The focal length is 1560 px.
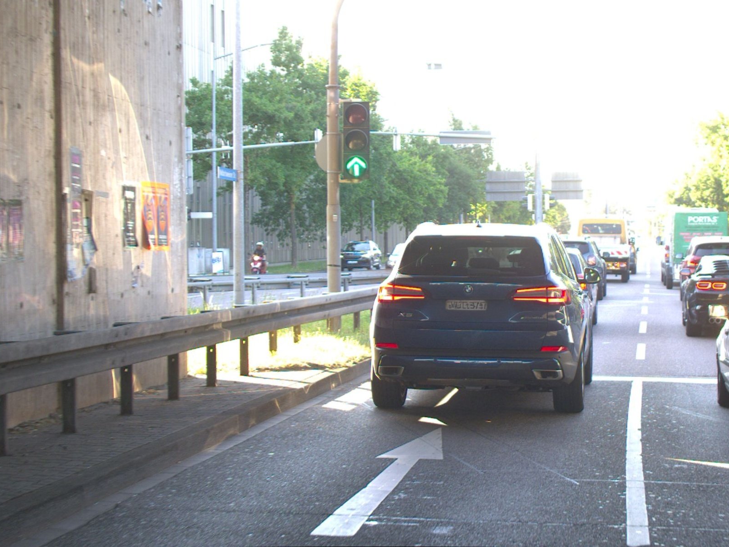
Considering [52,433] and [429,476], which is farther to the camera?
[52,433]

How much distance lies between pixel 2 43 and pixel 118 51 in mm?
2621

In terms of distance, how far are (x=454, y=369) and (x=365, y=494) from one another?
3683mm

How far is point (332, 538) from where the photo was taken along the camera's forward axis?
835cm

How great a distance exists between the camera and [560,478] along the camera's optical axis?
10.5 meters

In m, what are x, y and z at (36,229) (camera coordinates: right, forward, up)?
(-2.51, 11.95, 0.34)

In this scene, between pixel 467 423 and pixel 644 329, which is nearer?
pixel 467 423

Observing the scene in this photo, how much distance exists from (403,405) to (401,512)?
206 inches

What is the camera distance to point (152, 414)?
12848 millimetres

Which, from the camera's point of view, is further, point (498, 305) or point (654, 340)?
point (654, 340)

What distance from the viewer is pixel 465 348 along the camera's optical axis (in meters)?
13.5

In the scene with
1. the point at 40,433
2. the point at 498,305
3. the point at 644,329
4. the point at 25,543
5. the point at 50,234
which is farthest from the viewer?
the point at 644,329

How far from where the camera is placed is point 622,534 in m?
8.55

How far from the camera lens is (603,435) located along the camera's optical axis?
42.4 ft

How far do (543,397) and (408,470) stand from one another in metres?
3.47

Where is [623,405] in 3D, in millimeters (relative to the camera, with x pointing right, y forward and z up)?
(2545, 15369, -1286)

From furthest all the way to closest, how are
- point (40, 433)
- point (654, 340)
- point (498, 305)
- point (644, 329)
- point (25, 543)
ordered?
point (644, 329), point (654, 340), point (498, 305), point (40, 433), point (25, 543)

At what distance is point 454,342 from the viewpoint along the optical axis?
530 inches

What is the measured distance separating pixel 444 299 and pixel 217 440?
9.04 ft

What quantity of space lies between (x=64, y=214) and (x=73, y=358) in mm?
2548

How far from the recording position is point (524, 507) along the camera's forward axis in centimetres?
945

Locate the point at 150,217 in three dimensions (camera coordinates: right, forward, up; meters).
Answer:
(-2.03, 14.77, 0.53)

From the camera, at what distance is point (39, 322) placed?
12006 millimetres
